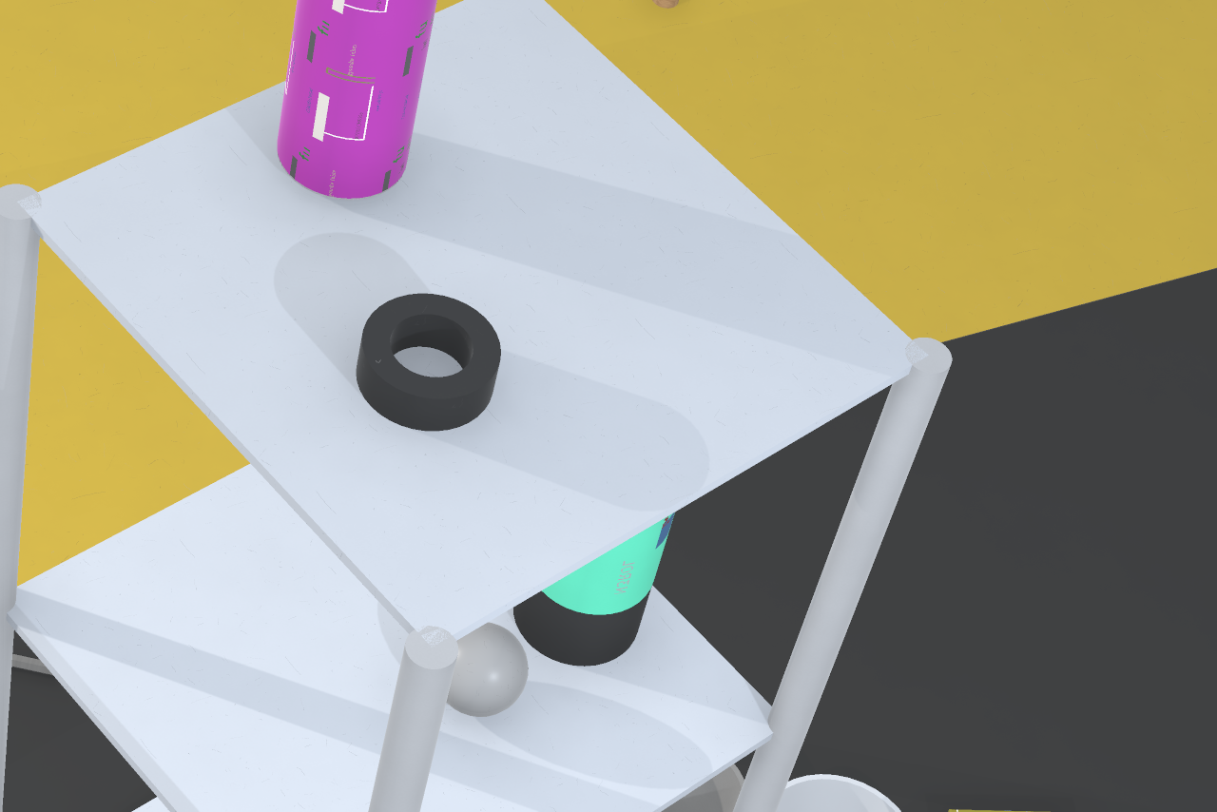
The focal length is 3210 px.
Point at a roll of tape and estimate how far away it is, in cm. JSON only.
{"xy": [417, 391], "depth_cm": 120.5}
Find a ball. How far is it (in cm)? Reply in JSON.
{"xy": [488, 671], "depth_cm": 142.4}
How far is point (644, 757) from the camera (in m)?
1.456
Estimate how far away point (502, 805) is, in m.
1.425
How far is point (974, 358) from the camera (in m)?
2.028
